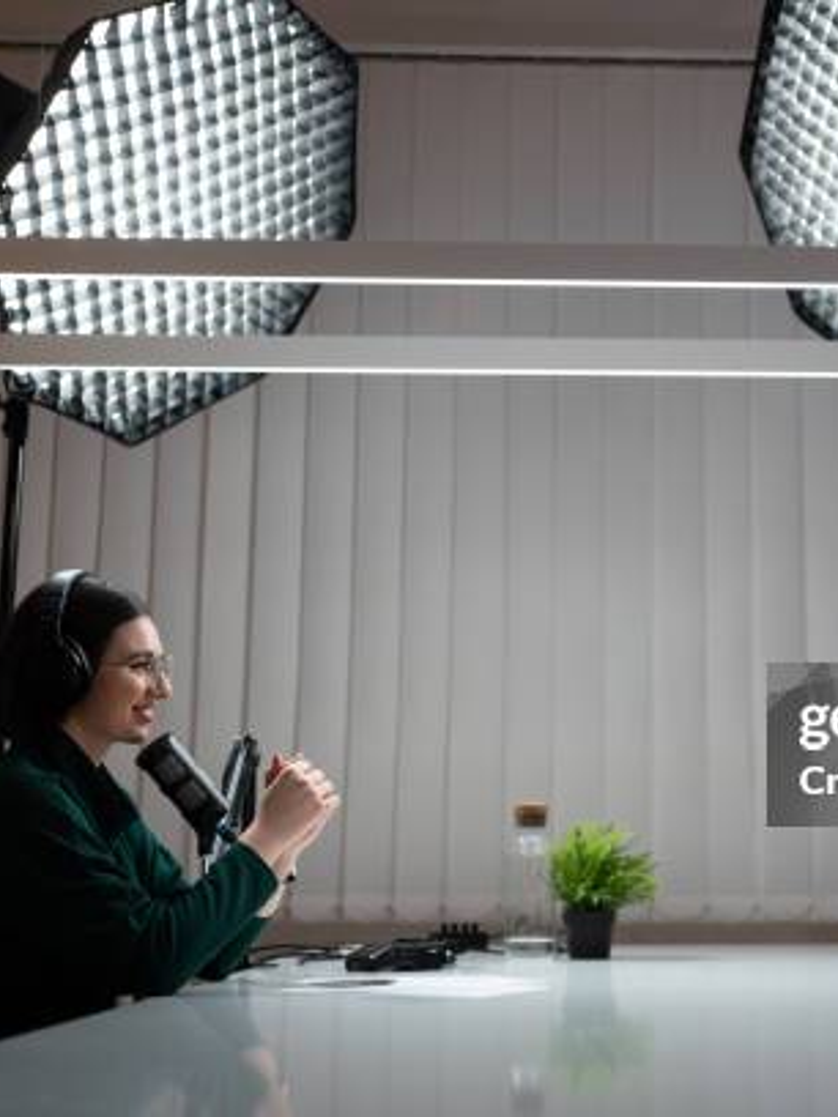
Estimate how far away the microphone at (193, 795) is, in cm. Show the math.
Opposite edges: (153, 738), (227, 845)
Actual size parallel to the image plane ≈ 18.5 cm
Size in the image = √((227 − 153)² + (845 − 738)²) = 130 px
Focal length ≈ 1420 px
Distance from the camera = focal length × actual size ÷ size in the image = 1420 × 18.5 ÷ 130 = 202.1 cm
